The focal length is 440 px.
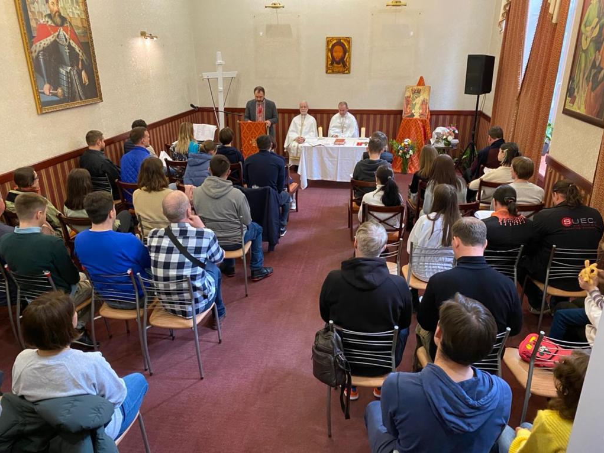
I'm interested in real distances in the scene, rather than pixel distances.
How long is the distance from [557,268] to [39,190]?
15.5 ft

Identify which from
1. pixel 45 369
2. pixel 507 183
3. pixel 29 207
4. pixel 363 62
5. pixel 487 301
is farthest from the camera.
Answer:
pixel 363 62

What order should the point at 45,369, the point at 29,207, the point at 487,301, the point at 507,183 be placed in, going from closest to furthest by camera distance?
1. the point at 45,369
2. the point at 487,301
3. the point at 29,207
4. the point at 507,183

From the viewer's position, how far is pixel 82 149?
17.8 ft

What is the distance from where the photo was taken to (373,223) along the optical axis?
246 centimetres

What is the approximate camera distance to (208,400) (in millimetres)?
2847

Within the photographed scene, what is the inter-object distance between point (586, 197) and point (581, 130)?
71cm

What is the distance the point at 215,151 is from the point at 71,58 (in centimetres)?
199

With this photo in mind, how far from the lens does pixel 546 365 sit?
227 cm

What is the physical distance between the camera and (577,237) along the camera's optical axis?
10.2 feet

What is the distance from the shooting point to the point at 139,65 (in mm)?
6690

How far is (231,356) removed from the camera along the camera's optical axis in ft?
10.7

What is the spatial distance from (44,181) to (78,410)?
152 inches

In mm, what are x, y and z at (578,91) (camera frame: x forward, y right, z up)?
(4267, 2673, 1302)

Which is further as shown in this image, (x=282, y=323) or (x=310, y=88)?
(x=310, y=88)

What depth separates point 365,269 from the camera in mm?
2254

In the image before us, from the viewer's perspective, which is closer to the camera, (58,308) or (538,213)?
(58,308)

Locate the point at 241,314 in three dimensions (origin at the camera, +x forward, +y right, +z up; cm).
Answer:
(378, -52, -76)

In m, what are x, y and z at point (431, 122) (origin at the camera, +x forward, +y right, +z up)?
(8.74, 2.57, 2.06)

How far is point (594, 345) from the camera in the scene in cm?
113

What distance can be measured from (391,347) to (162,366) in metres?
1.71

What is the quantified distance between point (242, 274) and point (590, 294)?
3011 mm

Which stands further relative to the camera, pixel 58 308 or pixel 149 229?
pixel 149 229
